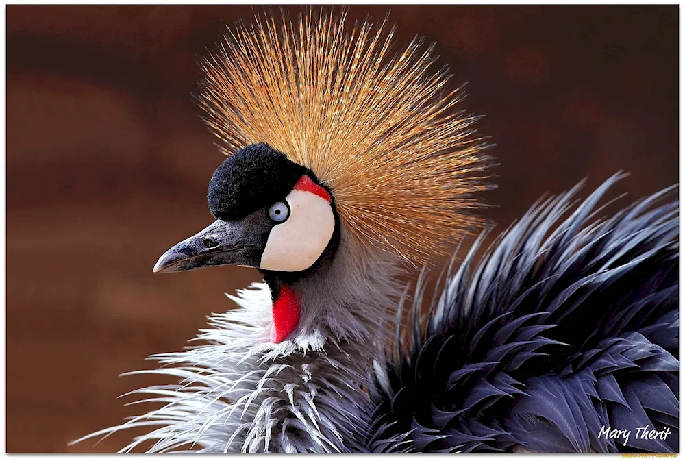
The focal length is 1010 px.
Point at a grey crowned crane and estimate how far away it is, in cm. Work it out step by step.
Pixel: (346, 257)
Edges: (211, 183), (675, 405)
Apparent span = √((675 − 211)² + (405 − 183)²) = 514 px
Real span ≈ 31.0 cm
Depth = focal length × real span / apparent span = 1010 × 31.0 / 514 = 60.9 cm
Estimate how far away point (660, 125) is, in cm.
72.9
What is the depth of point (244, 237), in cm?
58.5
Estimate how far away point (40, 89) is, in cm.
76.4
